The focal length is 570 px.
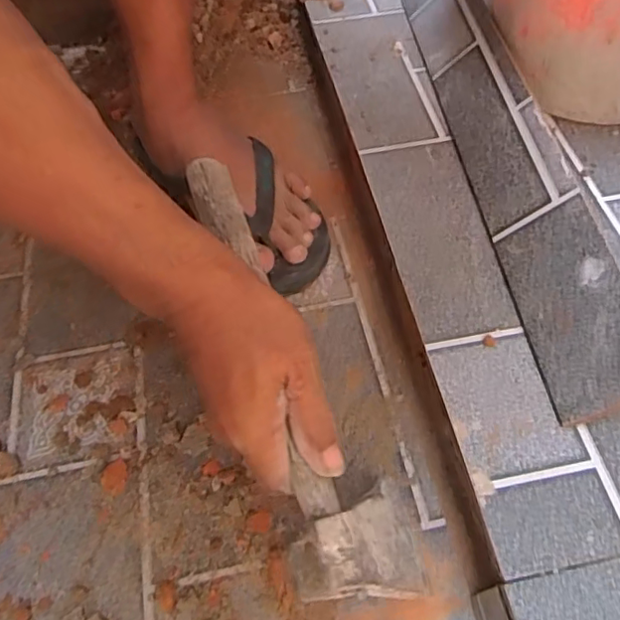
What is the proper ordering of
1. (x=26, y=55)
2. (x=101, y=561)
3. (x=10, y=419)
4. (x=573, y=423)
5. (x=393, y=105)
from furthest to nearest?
(x=393, y=105), (x=10, y=419), (x=101, y=561), (x=573, y=423), (x=26, y=55)

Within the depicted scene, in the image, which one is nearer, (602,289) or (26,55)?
(26,55)

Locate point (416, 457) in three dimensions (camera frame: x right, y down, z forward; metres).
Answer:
(0.082, 0.113, 0.445)

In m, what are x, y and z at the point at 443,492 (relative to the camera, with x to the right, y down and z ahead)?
(0.099, 0.135, 0.431)

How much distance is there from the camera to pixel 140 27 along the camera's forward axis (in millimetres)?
472

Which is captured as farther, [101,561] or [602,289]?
[101,561]

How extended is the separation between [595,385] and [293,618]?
0.250 meters

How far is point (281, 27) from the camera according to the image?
709 millimetres

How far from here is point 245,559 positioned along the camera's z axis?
16.22 inches

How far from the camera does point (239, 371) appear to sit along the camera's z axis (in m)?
0.312

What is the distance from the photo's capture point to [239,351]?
312 millimetres

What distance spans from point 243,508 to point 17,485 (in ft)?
0.573

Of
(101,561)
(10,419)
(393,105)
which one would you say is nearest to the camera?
(101,561)

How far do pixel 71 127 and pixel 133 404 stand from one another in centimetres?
26.0

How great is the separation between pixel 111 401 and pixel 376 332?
9.06 inches

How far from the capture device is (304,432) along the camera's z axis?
0.329m

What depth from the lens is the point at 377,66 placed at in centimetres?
56.7

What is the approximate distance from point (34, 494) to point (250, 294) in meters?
0.257

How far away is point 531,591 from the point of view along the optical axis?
1.069 ft

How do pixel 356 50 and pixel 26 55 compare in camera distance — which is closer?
pixel 26 55

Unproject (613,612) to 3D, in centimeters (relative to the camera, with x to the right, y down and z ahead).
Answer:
(16.6, 16.5, 32.0)

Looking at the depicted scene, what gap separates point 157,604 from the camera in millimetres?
399

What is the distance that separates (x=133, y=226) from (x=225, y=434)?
125 mm
